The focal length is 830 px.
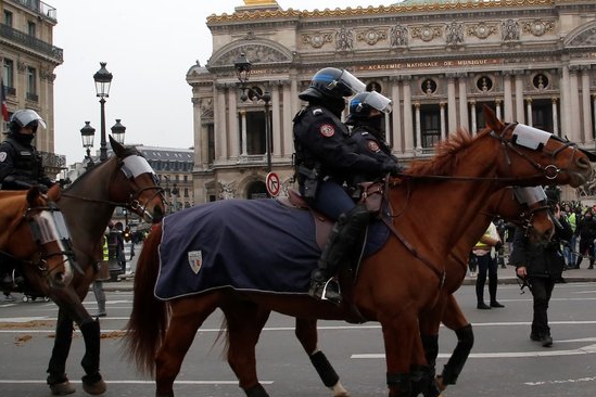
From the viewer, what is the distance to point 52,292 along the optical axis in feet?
25.2

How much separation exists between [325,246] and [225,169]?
6227cm

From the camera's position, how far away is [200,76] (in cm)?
7316

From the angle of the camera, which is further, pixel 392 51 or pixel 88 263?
pixel 392 51

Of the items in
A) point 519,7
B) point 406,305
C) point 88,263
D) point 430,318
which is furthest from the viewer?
point 519,7

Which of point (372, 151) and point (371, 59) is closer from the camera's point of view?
point (372, 151)

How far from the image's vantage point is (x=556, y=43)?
64.0 meters

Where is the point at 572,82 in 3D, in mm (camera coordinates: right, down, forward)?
(21388, -9011, 63323)

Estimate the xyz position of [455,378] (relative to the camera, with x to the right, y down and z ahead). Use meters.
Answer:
(1.41, 1.61, 7.43)

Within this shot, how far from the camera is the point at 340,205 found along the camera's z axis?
5905 mm

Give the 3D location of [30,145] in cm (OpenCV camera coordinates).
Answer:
(-291, -58, 942)

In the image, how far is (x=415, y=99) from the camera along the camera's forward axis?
220 feet

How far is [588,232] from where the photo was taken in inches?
962

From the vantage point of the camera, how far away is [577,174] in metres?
5.90

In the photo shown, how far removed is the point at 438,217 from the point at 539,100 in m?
62.9

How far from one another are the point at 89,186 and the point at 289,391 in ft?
9.82

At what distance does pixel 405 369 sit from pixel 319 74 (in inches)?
88.8

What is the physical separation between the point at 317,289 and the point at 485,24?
6339 cm

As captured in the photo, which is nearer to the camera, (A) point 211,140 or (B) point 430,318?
(B) point 430,318

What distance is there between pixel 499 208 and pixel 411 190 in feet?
4.23

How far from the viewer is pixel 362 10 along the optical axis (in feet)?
219

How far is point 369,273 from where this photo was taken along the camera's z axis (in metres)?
5.71

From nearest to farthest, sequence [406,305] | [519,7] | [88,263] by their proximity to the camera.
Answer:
[406,305], [88,263], [519,7]
